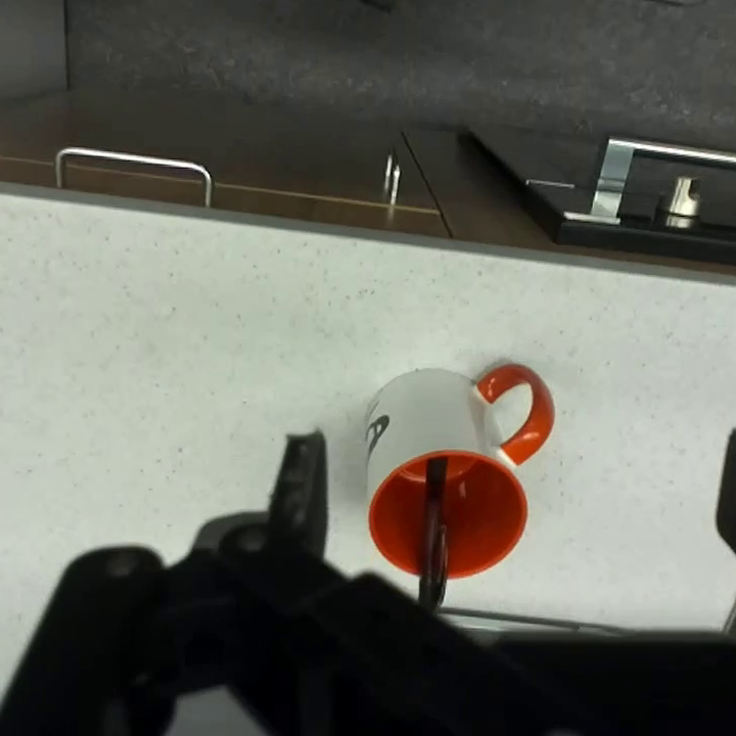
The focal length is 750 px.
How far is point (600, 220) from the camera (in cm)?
57.2
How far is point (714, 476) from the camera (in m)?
0.499
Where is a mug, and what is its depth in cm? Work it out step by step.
Position in the image: (429, 422)
Opposite edges: (458, 374), (463, 576)
Span in the image = sqrt((463 - 458)^2 + (576 - 374)^2) = 202 px
Physical span: about 11.6 cm
Distance = focal length * physical span / span in the image = 750 * 11.6 / 202 = 43.1 cm
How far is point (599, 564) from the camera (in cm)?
52.8
